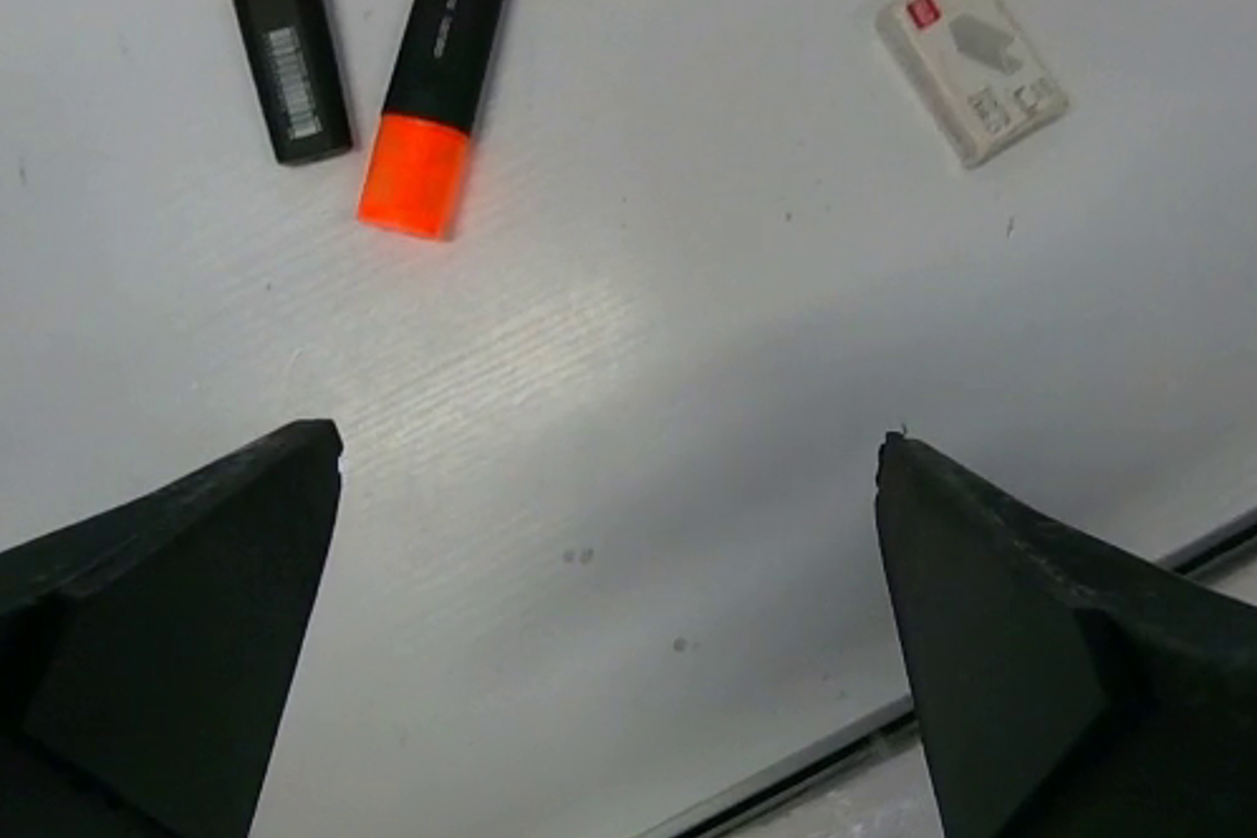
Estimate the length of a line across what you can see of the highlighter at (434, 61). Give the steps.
Actual size ~ 2.6 cm
Opposite edges: (399, 52), (485, 74)
Apparent size = sqrt((485 - 399)**2 + (74 - 52)**2) = 89 px
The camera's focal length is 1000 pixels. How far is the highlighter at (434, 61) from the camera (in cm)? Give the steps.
Depth = focal length * actual size / apparent size = 1000 * 2.6 / 89 = 29.2 cm
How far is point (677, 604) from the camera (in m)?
0.297
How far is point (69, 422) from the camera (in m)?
0.304
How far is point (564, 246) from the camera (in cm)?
30.2
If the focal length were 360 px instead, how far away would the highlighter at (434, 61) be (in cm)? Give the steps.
Depth = focal length * actual size / apparent size = 360 * 2.6 / 89 = 10.5 cm
